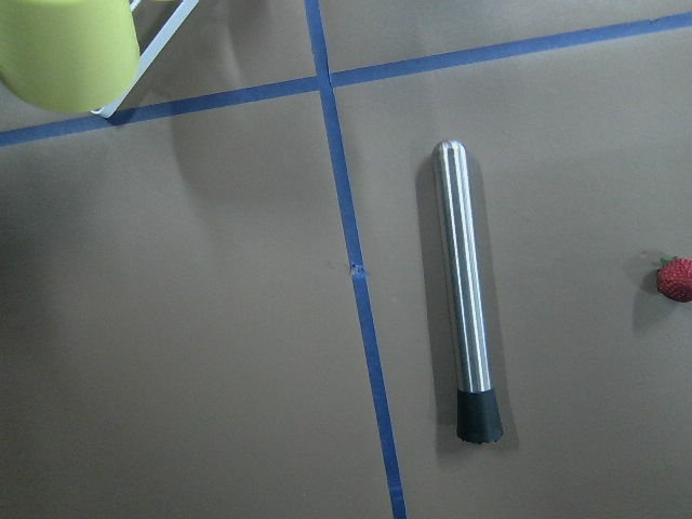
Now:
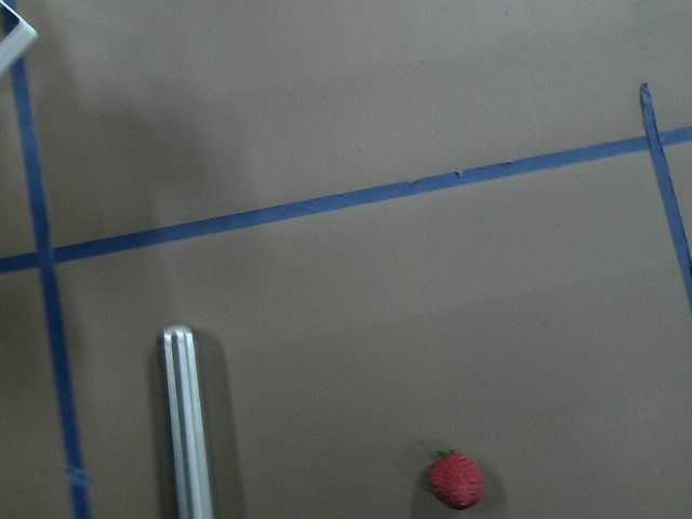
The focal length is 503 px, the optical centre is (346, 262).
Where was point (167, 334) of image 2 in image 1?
[443, 146]
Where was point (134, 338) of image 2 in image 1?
[404, 155]
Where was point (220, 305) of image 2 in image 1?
[478, 128]
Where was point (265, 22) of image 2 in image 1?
out of view
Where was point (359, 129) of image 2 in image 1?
out of view
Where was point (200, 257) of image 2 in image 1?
[461, 84]
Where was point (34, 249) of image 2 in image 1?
[314, 73]
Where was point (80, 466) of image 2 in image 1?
[360, 262]
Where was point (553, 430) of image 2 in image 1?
out of view
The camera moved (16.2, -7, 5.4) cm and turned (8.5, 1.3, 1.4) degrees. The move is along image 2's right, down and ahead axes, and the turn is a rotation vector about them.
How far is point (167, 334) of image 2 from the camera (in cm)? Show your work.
In image 1: (443, 146)
Lens distortion: small
With the camera's turn undone = (443, 146) rotated by (-8.5, -1.3, -1.4) degrees = (427, 221)
Disparity in x = 427 − 167 = 260 px
Pixels from centre = 427 − 346 = 81 px
Depth = (focal length × move right − pixels from centre × move ahead) / disparity = (503 × 16.2 − 81 × 5.4) / 260 = (8148.6 − 437.4) / 260 = 7711.2 / 260 = 29.7 cm
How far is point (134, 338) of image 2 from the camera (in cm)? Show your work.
In image 1: (404, 155)
Lens distortion: small
With the camera's turn undone = (404, 155) rotated by (-8.5, -1.3, -1.4) degrees = (390, 230)
Disparity in x = 390 − 134 = 256 px
Pixels from centre = 390 − 346 = 44 px
Depth = (focal length × move right − pixels from centre × move ahead) / disparity = (503 × 16.2 − 44 × 5.4) / 256 = (8148.6 − 237.6) / 256 = 7911 / 256 = 30.9 cm
